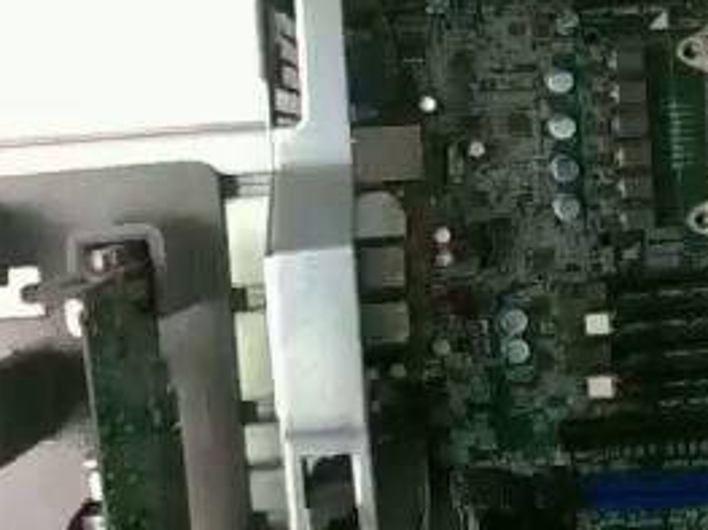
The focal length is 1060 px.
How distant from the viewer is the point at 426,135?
1.150 ft

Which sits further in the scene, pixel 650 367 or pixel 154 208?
pixel 154 208

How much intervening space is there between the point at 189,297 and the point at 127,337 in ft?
0.187

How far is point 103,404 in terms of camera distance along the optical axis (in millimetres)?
304

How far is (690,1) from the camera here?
33.6cm

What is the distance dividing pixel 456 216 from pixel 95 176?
12.6 cm

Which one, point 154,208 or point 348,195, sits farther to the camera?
point 154,208

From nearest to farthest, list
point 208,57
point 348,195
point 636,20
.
point 348,195, point 636,20, point 208,57

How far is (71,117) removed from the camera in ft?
1.241

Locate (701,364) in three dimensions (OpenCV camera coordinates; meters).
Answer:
(0.116, 0.033, 0.347)

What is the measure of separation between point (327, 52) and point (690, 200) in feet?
0.572

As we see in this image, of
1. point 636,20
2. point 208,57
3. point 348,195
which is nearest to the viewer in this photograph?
point 348,195

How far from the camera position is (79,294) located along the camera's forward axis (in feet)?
0.975

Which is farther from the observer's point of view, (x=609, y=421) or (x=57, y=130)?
(x=57, y=130)

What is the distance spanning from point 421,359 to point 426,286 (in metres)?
0.024

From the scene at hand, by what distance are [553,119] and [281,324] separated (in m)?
0.169

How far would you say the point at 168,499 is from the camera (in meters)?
0.342

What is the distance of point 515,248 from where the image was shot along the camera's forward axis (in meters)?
0.351

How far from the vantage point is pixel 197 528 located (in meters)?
0.385

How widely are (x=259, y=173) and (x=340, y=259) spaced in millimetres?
176

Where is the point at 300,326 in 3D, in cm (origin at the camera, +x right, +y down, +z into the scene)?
(-1.0, 1.2, 20.6)

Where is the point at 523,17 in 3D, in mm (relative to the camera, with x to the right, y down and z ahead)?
(56, -82, 343)

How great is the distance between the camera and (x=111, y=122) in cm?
37.8
